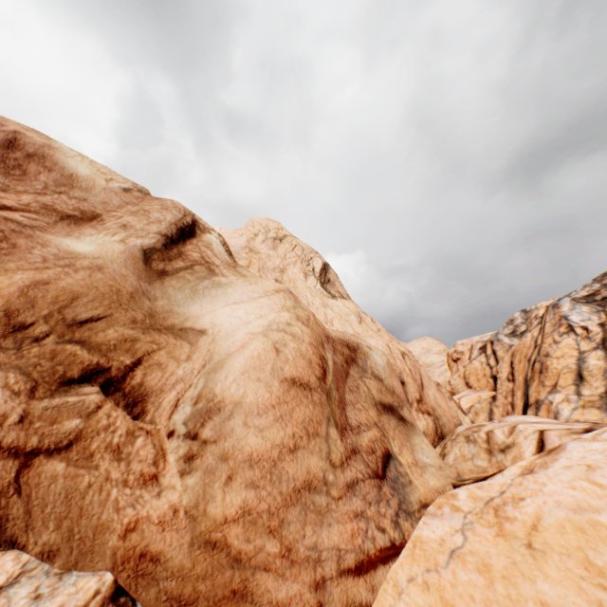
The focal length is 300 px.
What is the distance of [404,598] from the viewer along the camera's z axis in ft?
18.3

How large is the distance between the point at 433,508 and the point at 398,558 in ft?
4.54

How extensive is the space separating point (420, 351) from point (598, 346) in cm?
4078

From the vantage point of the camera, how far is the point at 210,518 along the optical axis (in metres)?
5.09

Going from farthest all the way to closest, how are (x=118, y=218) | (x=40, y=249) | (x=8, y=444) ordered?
(x=118, y=218) > (x=40, y=249) > (x=8, y=444)

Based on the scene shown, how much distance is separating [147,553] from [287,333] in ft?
14.8

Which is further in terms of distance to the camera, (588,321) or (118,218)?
(588,321)

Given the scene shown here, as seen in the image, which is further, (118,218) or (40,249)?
(118,218)

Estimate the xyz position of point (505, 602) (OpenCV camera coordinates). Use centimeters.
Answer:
(313, 465, 472)

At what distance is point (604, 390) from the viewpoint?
1498 centimetres

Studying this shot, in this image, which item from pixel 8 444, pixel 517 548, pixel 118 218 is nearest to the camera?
pixel 8 444

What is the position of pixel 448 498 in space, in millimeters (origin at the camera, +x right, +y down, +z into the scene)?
(3362, 4530, 7055)

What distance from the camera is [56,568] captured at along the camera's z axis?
457cm

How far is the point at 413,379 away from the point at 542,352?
509 inches

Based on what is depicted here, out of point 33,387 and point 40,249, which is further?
point 40,249

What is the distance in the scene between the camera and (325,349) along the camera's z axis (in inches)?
311

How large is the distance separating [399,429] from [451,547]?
3187 mm

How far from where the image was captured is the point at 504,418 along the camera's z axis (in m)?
12.1

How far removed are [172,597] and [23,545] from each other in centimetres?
241

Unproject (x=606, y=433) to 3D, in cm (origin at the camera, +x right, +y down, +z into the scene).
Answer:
(638, 275, 639)

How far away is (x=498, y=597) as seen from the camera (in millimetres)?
4805

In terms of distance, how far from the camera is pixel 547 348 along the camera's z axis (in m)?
19.5

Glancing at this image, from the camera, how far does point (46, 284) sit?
619 cm
